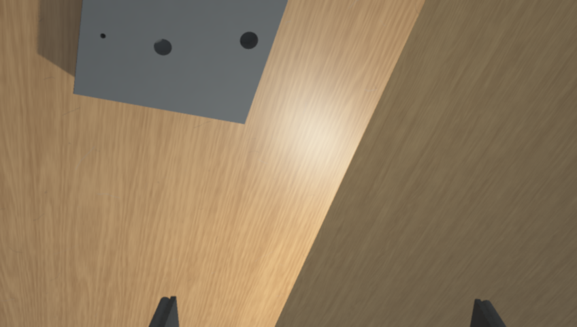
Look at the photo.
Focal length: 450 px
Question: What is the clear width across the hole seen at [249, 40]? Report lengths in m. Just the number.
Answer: 0.017

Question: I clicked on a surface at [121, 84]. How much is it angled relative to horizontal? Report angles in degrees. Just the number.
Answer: 0

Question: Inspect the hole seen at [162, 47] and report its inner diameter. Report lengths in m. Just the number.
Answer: 0.015

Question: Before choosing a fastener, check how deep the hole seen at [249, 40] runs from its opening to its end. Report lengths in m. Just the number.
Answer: 0.013

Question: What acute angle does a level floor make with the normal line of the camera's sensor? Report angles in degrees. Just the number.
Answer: 49

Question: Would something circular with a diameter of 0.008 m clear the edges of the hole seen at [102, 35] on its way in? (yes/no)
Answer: No.

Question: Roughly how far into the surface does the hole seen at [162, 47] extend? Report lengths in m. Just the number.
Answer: 0.008

